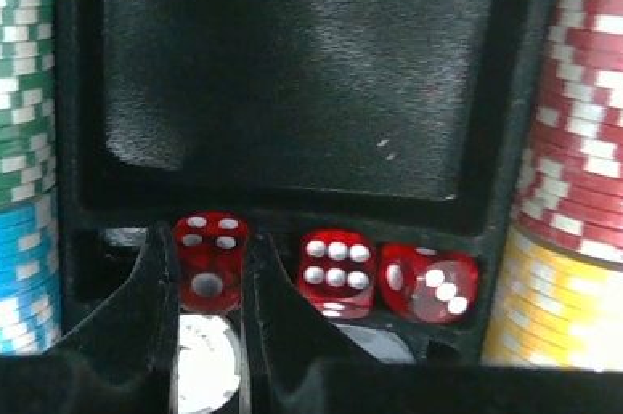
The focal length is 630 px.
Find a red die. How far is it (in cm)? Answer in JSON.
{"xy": [209, 236], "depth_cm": 15.1}
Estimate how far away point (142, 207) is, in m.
0.156
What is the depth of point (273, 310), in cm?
9.4
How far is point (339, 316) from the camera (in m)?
0.157
